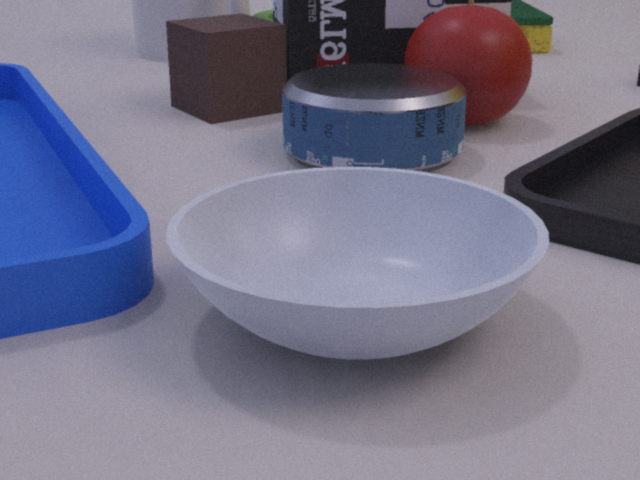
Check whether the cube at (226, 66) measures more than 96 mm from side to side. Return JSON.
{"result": false}
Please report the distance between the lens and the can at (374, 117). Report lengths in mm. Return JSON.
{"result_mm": 394}
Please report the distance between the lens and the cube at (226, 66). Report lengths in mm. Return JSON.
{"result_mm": 486}
